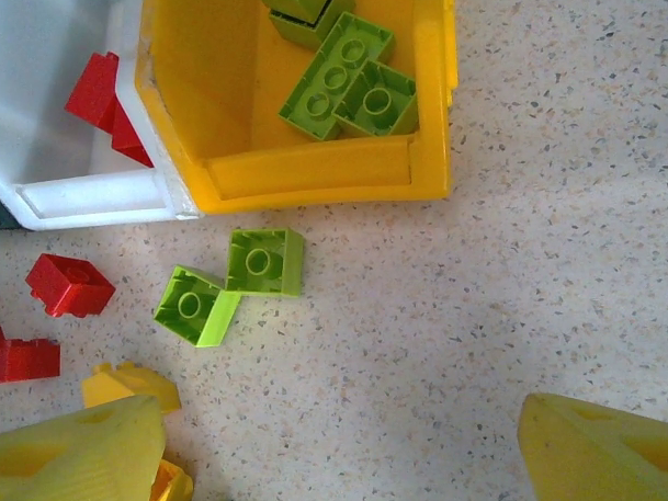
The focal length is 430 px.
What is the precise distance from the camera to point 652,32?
0.614ft

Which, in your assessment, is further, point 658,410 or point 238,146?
point 238,146

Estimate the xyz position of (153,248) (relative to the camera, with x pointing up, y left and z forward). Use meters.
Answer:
(0.001, 0.108, 0.255)

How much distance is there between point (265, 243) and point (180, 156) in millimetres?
57

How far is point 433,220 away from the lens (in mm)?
204

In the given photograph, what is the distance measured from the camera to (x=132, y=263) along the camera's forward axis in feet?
0.849

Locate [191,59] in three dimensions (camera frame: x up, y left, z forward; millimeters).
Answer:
(86, 64, 193)

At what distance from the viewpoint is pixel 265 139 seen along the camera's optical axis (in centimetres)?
23.7

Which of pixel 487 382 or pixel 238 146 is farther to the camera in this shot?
pixel 238 146

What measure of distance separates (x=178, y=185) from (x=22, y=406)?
0.191 metres

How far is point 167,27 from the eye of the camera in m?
0.179

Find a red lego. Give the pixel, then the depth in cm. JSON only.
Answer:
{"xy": [69, 286], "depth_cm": 23.1}

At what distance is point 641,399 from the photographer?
0.164m

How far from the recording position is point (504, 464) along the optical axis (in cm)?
17.5

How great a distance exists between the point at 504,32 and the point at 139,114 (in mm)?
174

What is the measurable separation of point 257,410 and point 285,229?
0.093m

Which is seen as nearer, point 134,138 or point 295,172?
point 295,172

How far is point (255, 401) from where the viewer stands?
217mm
